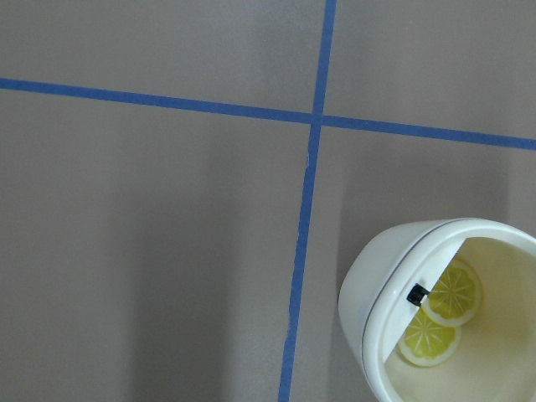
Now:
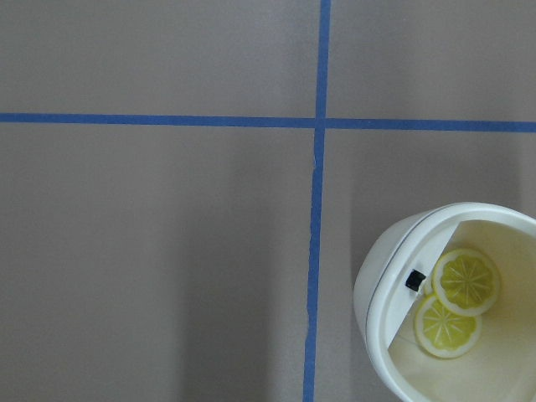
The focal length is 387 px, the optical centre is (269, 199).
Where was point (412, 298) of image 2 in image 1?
[412, 312]
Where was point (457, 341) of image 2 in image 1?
[436, 350]
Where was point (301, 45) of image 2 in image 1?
[303, 35]
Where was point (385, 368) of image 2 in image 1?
[381, 383]
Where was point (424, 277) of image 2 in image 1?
[426, 292]
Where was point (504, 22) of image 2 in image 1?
[507, 35]
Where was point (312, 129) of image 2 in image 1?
[308, 125]
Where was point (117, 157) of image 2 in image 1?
[95, 135]
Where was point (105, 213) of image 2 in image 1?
[78, 196]
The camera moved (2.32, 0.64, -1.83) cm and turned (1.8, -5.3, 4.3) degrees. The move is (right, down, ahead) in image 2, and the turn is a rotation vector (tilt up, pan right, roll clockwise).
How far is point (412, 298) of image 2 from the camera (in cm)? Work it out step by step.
Same point in image 1: (412, 312)
Lens distortion: small
Without the rotation = (412, 312) rotated by (-1.8, 5.3, -4.3) degrees = (465, 317)
Parallax in x = 465 - 412 = 53 px
Pixels from centre = 465 - 269 = 196 px
Depth = (focal length × move right - pixels from centre × move ahead) / parallax = (387 × 2.32 - 196 × (-1.83)) / 53 = (897.84 - (-358.68)) / 53 = 1256.52 / 53 = 23.7 cm
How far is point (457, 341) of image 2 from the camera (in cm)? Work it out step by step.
Same point in image 1: (436, 350)
Lens distortion: small
Without the rotation = (436, 350) rotated by (-1.8, 5.3, -4.3) degrees = (495, 357)
Parallax in x = 495 - 457 = 38 px
Pixels from centre = 495 - 269 = 226 px
Depth = (focal length × move right - pixels from centre × move ahead) / parallax = (387 × 2.32 - 226 × (-1.83)) / 38 = (897.84 - (-413.58)) / 38 = 1311.42 / 38 = 34.5 cm
